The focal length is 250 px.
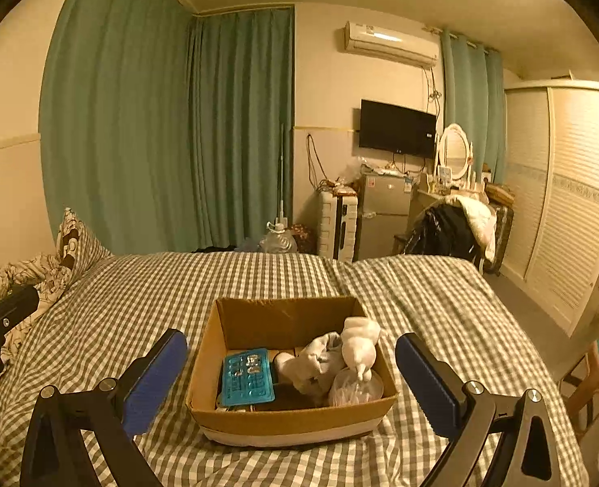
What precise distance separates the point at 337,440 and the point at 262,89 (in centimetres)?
238.3

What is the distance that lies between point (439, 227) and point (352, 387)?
1156 millimetres

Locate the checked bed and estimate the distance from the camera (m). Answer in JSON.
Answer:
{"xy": [130, 295], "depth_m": 0.496}

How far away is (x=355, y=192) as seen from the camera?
6.313 ft

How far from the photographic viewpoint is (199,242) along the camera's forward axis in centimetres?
234.3

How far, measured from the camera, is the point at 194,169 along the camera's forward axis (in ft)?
6.81

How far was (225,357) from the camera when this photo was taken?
33.7 centimetres

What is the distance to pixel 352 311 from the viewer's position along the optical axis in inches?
14.87

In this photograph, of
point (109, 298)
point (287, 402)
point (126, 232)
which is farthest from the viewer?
point (126, 232)

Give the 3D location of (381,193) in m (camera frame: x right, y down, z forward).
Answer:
(0.620, -0.385, 1.819)

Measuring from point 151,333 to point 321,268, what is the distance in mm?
443

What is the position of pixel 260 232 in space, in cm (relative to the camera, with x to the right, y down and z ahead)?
(-37.1, -10.9, 235.2)

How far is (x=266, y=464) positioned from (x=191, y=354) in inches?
9.79

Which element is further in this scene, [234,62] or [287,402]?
[234,62]

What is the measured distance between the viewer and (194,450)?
0.681ft

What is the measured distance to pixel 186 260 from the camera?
66.1 centimetres

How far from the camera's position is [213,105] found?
1940 millimetres

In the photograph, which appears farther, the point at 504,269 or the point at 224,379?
the point at 504,269
